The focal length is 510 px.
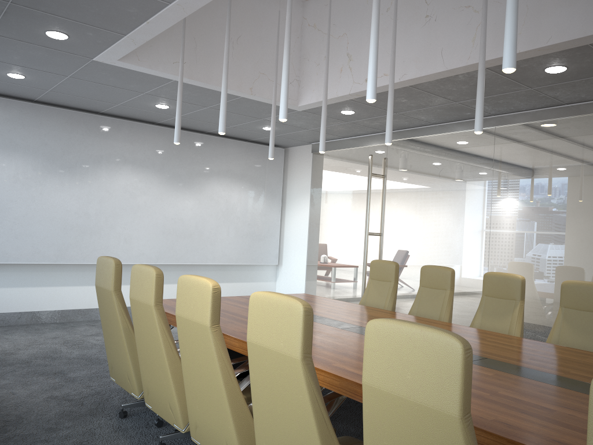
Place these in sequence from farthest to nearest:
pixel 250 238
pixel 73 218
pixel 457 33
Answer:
pixel 250 238, pixel 73 218, pixel 457 33

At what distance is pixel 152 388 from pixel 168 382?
38 centimetres

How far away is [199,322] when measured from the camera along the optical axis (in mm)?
2978

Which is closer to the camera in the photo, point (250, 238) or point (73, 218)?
point (73, 218)

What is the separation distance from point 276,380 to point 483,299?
11.7ft

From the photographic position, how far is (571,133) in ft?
21.3

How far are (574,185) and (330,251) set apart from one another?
4.54m

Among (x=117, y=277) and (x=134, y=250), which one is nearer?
(x=117, y=277)

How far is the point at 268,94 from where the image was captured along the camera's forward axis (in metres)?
7.03

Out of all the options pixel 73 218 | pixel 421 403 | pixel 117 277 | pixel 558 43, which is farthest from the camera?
pixel 73 218

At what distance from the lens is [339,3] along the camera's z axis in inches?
267

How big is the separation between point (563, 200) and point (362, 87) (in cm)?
293

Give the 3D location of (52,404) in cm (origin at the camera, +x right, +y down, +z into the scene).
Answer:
(-224, 166, 471)

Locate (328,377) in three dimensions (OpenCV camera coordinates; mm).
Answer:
(185, 909, 3014)

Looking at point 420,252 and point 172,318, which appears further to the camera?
point 420,252

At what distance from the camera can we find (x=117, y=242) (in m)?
8.77

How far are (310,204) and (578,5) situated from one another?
21.4ft

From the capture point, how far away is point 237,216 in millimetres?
10276

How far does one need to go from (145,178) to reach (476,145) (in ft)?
18.2

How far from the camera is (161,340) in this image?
3515 millimetres

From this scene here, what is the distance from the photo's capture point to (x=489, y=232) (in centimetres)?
729

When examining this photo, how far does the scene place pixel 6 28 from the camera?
4.97m

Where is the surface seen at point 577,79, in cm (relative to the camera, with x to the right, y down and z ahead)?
(301, -153, 551)
